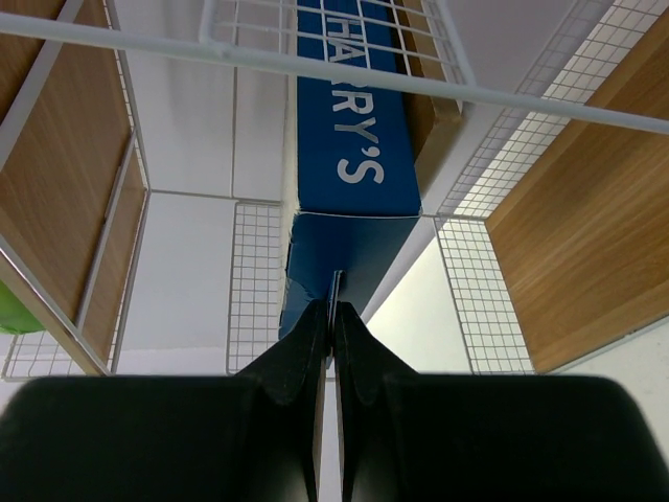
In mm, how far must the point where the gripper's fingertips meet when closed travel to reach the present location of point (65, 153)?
175

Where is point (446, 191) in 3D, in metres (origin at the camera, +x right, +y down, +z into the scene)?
(0.130, -0.065, 0.467)

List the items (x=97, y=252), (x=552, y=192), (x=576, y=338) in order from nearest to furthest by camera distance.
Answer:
(x=97, y=252), (x=576, y=338), (x=552, y=192)

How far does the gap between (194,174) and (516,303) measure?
14.33 inches

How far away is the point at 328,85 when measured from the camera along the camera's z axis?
117 mm

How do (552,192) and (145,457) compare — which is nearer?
(145,457)

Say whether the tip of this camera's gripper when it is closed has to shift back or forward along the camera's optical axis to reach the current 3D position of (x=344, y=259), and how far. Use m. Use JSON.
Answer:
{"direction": "back", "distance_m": 0.027}

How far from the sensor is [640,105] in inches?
12.27

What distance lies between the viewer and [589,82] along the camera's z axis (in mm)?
350

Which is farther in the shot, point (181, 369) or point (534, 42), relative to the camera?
point (181, 369)

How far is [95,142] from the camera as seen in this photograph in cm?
26.9

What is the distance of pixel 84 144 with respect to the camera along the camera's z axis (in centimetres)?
24.8

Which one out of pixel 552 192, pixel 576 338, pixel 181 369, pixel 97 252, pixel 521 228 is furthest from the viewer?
pixel 181 369

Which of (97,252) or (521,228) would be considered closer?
(97,252)

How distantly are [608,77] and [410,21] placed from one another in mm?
296

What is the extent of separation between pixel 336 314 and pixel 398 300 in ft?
2.246

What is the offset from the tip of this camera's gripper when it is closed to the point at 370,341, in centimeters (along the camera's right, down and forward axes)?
(1.2, 0.3, -5.1)

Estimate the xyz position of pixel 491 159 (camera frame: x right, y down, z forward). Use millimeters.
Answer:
(165, -93, 425)

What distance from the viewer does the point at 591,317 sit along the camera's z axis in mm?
348

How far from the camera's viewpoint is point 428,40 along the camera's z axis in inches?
5.26

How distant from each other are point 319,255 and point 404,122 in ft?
0.149

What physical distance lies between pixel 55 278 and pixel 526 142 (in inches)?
16.00

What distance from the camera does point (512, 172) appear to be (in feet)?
1.434

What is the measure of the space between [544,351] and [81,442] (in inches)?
17.31

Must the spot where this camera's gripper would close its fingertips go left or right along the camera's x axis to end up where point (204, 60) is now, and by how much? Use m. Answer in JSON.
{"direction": "left", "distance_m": 0.029}

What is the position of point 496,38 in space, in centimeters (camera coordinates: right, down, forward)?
(12.9, -16.7, 32.3)

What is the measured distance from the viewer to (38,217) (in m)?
0.195
